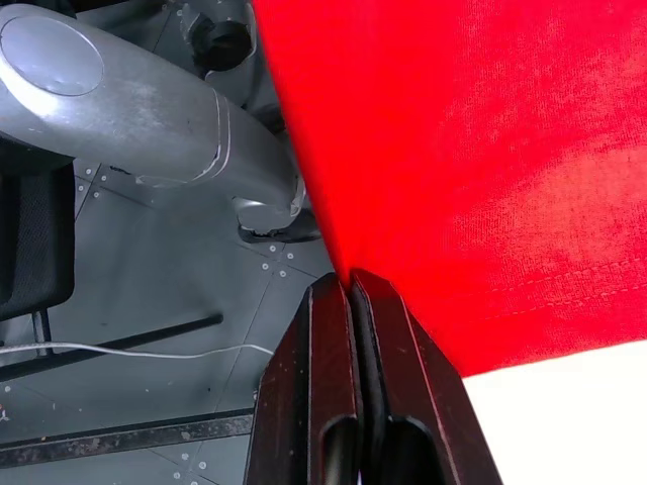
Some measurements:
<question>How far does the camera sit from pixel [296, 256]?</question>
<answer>Around 0.829 m.</answer>
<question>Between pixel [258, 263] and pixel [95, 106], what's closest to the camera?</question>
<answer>Pixel [95, 106].</answer>
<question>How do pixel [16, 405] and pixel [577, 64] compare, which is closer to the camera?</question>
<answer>Pixel [577, 64].</answer>
